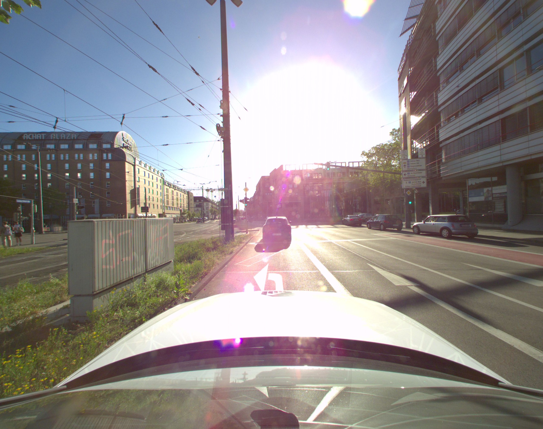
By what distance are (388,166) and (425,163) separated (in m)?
23.6

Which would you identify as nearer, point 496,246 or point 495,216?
point 496,246

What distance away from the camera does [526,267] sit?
543cm

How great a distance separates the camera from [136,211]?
65466 millimetres

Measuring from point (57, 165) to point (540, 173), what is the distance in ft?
302

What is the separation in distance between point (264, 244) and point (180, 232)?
18.2m

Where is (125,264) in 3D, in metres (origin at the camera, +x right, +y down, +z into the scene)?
(-2.65, 0.89, 3.59)

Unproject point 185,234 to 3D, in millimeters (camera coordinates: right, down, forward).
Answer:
(-9772, 2233, 22056)

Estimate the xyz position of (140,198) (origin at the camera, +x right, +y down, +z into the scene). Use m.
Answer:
(-45.44, -5.08, 68.40)

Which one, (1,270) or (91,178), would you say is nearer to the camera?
(1,270)

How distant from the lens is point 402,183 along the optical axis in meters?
20.3

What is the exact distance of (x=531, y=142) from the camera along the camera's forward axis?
11.5 m

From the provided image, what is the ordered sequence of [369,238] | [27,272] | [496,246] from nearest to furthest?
1. [27,272]
2. [496,246]
3. [369,238]

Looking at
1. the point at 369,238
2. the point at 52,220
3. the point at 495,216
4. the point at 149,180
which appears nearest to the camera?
the point at 369,238

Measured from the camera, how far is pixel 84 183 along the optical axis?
58979 millimetres

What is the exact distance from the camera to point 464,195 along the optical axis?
25.1 metres

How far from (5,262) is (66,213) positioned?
6308 centimetres

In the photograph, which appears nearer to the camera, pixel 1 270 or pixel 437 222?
pixel 1 270

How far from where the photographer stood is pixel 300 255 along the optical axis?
25.6ft

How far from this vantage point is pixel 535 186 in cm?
1311

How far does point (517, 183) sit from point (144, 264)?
800 inches

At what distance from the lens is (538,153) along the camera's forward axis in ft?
37.2

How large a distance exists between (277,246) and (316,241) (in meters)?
2.72
